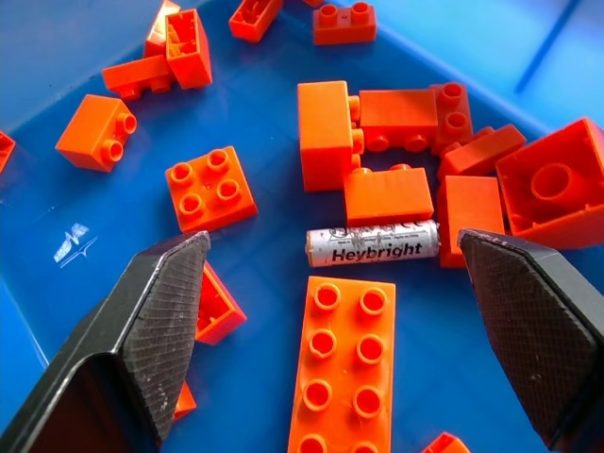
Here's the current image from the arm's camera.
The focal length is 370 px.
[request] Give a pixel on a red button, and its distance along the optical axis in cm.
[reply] I can't tell, because I don't see any red button.
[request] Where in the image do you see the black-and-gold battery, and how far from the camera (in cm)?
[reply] This photo doesn't show any black-and-gold battery.
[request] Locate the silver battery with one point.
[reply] <373, 243>
